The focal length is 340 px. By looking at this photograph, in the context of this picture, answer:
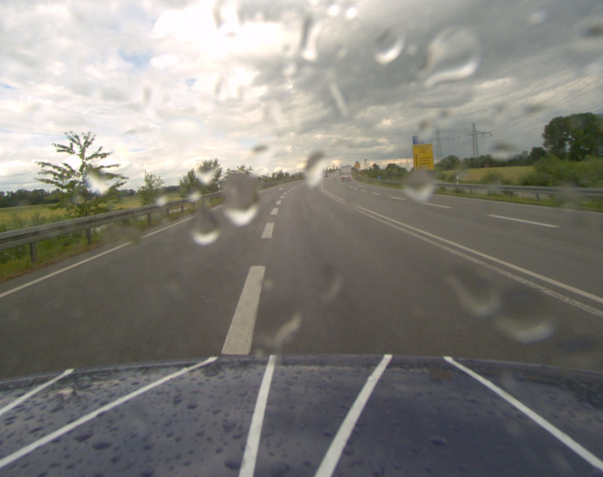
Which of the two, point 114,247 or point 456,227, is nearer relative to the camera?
point 114,247

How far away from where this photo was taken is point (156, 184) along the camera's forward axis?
28.4m

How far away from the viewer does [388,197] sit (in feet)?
81.1

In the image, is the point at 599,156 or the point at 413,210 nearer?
the point at 413,210

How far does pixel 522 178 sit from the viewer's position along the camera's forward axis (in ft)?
160

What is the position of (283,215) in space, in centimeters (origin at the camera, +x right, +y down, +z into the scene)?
(-85, -106, 1531)

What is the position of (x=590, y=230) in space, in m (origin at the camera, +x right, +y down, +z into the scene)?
(7.79, -0.29, 10.01)

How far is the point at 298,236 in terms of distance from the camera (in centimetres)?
1004

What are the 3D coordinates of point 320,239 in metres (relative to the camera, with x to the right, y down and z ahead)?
(0.47, -0.01, 9.38)

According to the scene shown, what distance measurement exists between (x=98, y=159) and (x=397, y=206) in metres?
16.3

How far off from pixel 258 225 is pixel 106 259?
18.6ft

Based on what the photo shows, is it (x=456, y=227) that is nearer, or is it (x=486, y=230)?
(x=486, y=230)

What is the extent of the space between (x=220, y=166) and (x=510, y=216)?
136ft

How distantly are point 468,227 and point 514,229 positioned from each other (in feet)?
3.81

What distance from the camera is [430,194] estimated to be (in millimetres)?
26905

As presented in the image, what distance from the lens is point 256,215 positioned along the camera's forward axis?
15.4m

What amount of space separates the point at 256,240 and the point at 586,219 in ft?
36.2

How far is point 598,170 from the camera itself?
34.6 m

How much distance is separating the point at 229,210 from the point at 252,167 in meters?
51.7

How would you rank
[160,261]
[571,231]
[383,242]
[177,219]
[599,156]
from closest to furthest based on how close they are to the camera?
1. [160,261]
2. [383,242]
3. [571,231]
4. [177,219]
5. [599,156]

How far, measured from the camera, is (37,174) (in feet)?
50.8

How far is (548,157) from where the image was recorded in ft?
140

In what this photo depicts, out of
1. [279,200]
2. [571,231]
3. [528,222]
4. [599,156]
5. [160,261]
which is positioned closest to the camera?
[160,261]
